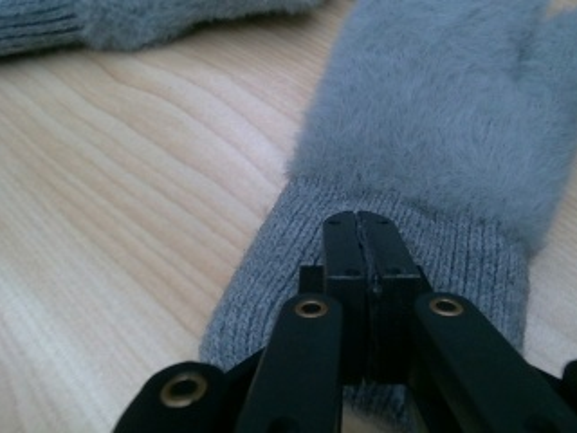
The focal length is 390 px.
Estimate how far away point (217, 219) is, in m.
0.145
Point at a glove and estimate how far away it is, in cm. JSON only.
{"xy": [448, 114], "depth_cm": 15.4}
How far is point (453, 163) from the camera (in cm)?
13.9
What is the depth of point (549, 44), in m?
0.167
